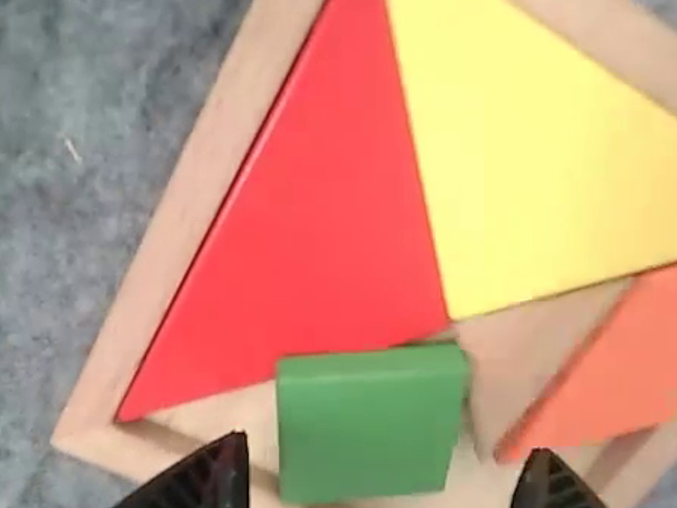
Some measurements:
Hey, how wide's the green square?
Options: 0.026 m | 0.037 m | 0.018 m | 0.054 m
0.037 m
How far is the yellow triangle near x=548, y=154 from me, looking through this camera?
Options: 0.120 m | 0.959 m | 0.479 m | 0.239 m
0.120 m
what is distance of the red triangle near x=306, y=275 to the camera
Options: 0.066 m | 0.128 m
0.128 m
